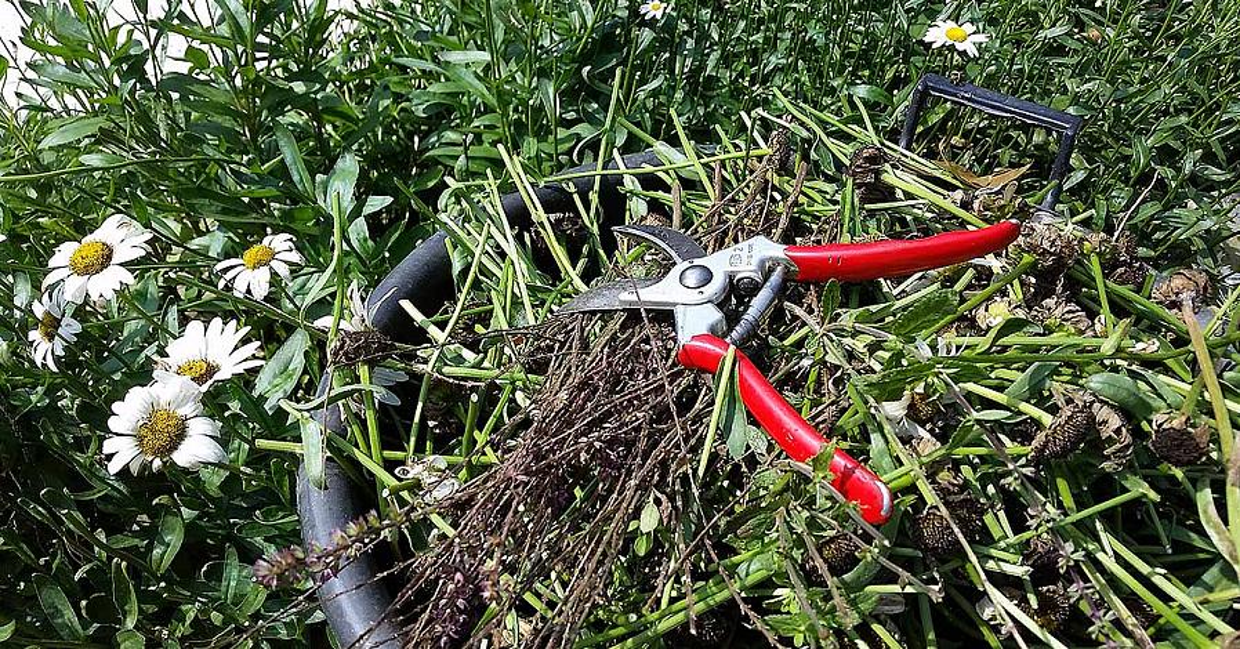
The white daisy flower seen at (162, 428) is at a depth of 70.2cm.
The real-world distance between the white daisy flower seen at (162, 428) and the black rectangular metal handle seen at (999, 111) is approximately 47.3cm.
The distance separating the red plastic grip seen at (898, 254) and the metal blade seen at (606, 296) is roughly 14.7cm.
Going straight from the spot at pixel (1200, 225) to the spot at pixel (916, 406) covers 30.3cm.
